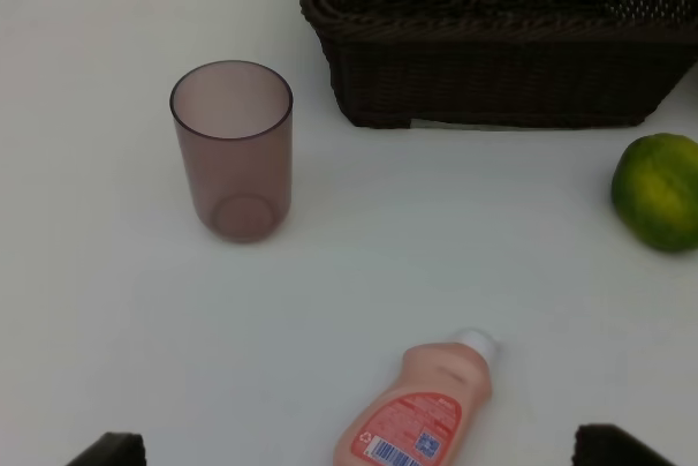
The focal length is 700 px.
1. A speaker who always confuses left and right asks for 'the left one' of the mauve cup and the green-yellow fruit at (657, 183) in this picture. Which do they actually want, the green-yellow fruit at (657, 183) or the mauve cup?
the green-yellow fruit
2. Trimming the picture from its left side, which would disappear sooner: the green-yellow fruit at (657, 183) or the mauve cup?
the mauve cup
